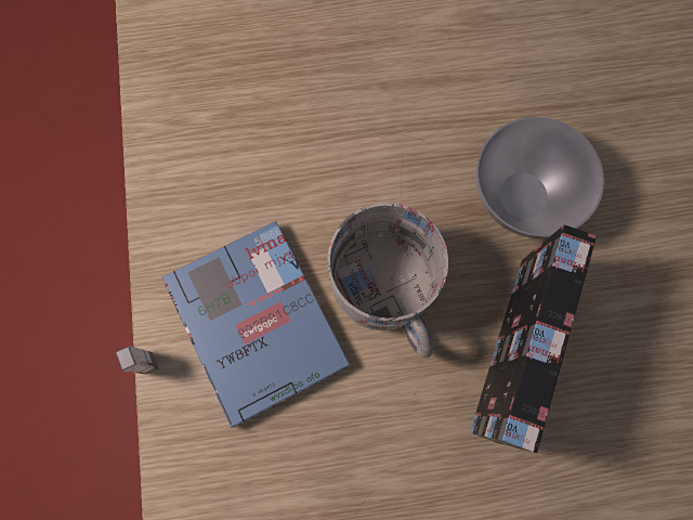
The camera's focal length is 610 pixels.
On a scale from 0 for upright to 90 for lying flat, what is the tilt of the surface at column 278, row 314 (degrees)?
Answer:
About 90 degrees.
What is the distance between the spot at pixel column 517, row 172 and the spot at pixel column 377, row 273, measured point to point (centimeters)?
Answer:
About 14.5 centimeters.
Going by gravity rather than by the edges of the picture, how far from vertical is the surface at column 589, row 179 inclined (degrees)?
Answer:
About 21 degrees.
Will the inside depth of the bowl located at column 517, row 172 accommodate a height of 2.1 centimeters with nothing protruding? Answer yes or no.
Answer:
Yes.
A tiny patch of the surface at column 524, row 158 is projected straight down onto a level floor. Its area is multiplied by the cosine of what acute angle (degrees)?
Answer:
About 47 degrees.
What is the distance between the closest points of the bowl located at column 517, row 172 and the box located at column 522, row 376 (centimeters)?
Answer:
About 0.7 centimeters.
